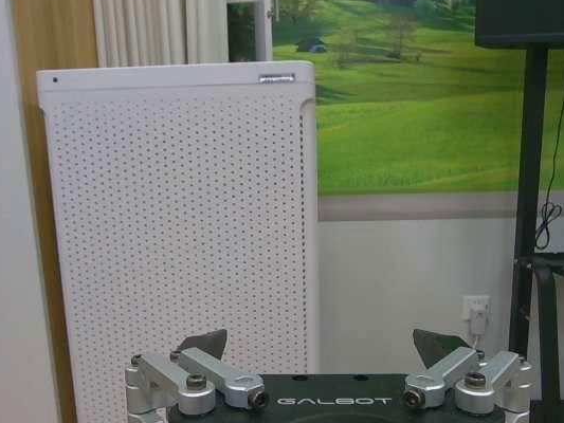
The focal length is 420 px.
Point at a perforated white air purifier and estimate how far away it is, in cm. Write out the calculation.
Location: (182, 165)
Edge pixels: (63, 282), (316, 272)
Span in the image = √((316 − 63)² + (282 − 272)²) = 253 px
Real span ≈ 53.7 cm
Depth = focal length × real span / span in the image = 420 × 53.7 / 253 = 89.1 cm
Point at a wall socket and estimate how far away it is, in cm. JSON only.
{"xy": [471, 300], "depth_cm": 135.7}
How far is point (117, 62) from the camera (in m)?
1.127
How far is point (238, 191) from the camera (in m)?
0.829
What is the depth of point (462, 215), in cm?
132.0
